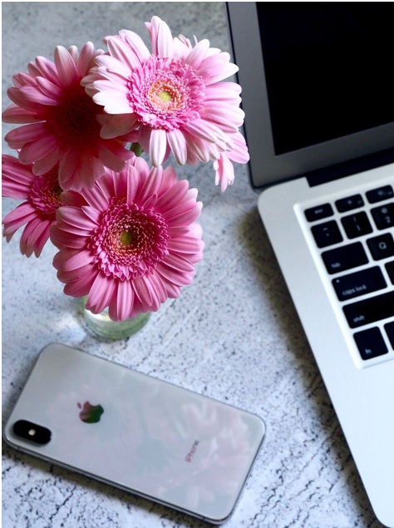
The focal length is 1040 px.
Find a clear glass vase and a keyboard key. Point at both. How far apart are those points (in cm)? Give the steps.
Clear glass vase: at (113, 326), depth: about 62.4 cm
Keyboard key: at (359, 283), depth: about 61.5 cm
Difference in the image plane: about 14.9 cm
Depth difference = 62.4 - 61.5 = 0.9 cm
Straight-line distance = sqrt(difference in the image plane^2 + depth difference^2) = sqrt(14.9^2 + 0.9^2) = 14.9 cm
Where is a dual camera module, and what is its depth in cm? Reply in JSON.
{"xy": [32, 431], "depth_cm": 60.5}
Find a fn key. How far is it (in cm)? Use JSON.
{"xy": [370, 343], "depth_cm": 60.7}
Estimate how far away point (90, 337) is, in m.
0.637
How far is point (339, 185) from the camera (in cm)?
63.6
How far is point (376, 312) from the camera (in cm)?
61.1
